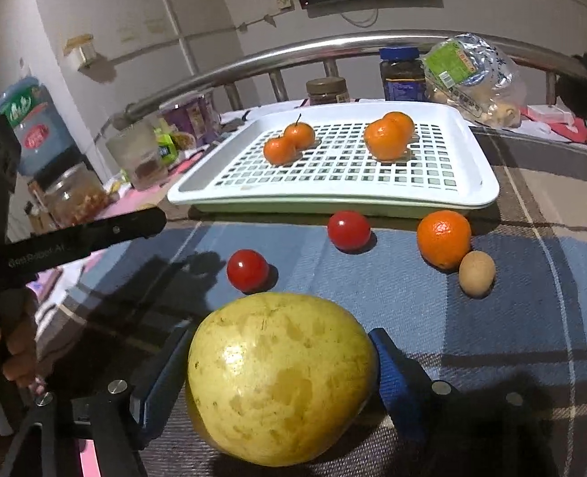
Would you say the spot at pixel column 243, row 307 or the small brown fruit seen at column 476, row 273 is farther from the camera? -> small brown fruit seen at column 476, row 273
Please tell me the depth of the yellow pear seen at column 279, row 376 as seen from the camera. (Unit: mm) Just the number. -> 76
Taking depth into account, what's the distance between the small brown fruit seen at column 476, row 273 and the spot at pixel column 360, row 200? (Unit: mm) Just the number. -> 93
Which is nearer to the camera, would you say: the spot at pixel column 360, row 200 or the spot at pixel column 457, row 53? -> spot at pixel column 360, row 200
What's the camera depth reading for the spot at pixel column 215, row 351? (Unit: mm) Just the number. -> 83
